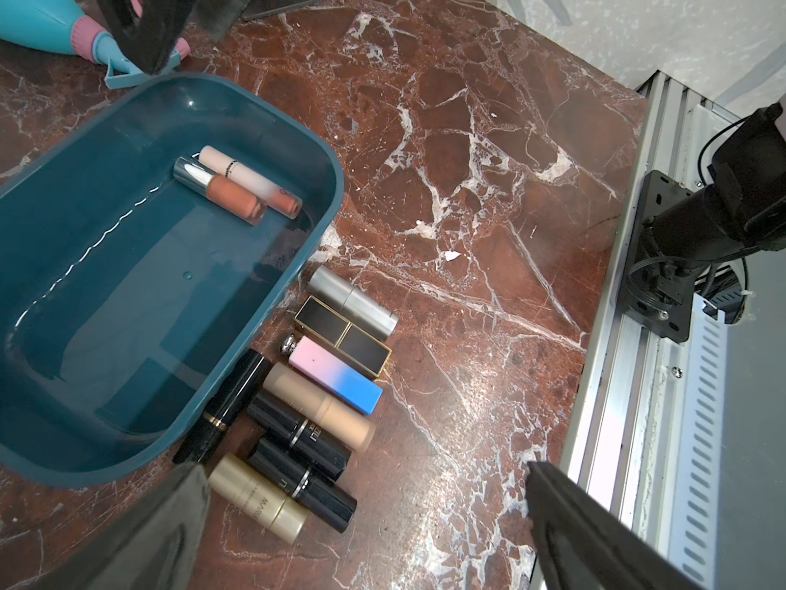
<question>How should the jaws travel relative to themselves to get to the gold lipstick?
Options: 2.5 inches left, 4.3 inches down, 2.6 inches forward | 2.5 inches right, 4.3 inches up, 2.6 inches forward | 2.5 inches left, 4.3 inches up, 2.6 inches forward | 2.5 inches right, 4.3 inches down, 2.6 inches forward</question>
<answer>2.5 inches left, 4.3 inches down, 2.6 inches forward</answer>
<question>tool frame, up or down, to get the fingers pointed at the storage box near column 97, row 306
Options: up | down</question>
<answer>down</answer>
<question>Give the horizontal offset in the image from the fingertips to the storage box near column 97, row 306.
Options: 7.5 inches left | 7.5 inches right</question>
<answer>7.5 inches left</answer>
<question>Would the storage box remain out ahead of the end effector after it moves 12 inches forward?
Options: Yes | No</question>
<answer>No</answer>
